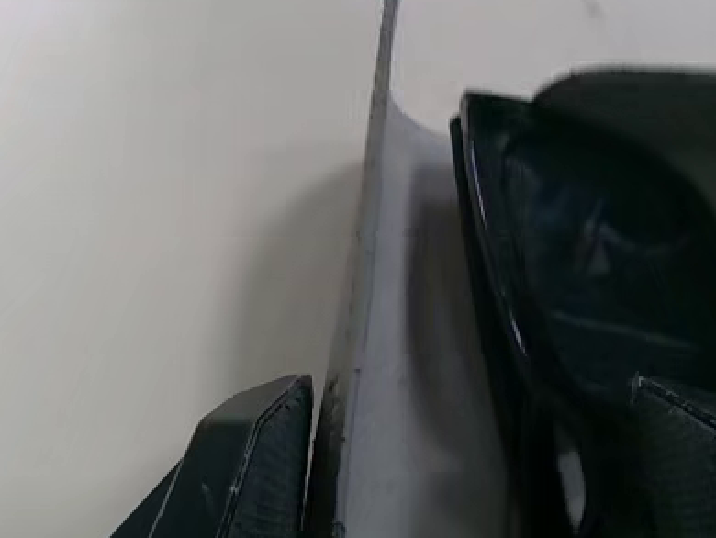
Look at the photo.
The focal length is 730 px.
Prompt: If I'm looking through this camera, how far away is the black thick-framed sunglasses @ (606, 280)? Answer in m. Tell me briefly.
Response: Estimated at 0.123 m.

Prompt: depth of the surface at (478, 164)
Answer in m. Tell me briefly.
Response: About 0.130 m.

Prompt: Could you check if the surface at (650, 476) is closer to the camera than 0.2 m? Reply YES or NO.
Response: YES.

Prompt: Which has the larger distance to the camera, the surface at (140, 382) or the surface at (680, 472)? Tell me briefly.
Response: That's the surface at (140, 382).

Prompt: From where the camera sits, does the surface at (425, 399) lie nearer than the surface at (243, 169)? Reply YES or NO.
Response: YES.

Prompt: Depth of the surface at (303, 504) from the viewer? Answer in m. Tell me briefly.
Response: Close to 0.101 m.

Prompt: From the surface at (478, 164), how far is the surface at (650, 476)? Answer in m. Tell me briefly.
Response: 0.061 m or so.

